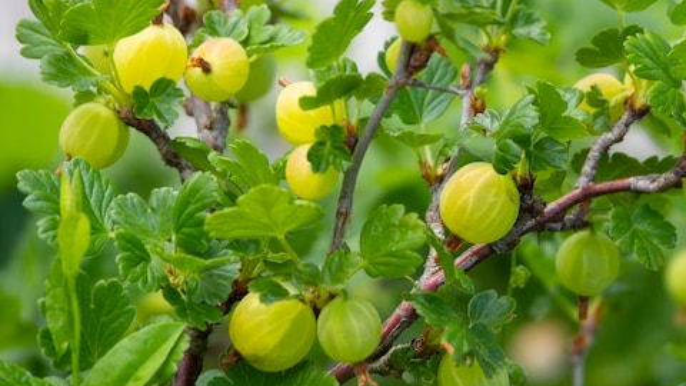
The distance of the ripening gooseberry seen at (272, 332) from the green leaf seen at (125, 376) is about 1 inch.
The distance separating the thin twig seen at (366, 143) and the point at (465, 196) is roughly 1 inch.
The point at (217, 60) lies at a distance from the point at (435, 5) of about 2 inches.
The camera sees the thin twig seen at (366, 143) at a depth of 13 inches.
